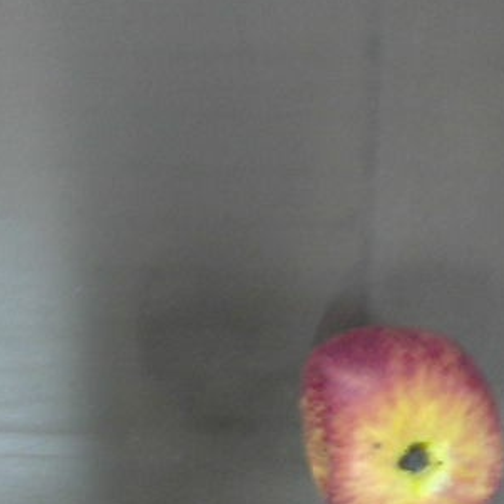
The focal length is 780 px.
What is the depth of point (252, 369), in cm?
29.8
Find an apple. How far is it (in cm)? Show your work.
Pixel: (401, 414)
Opposite edges: (305, 446), (497, 416)
Apparent size = √((497 - 305)² + (446 - 416)²) = 194 px
True size ≈ 6.1 cm
Distance from the camera = focal length · true size / apparent size = 780 · 6.1 / 194 = 24.5 cm
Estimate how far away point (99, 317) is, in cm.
29.6
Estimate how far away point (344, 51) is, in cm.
27.2
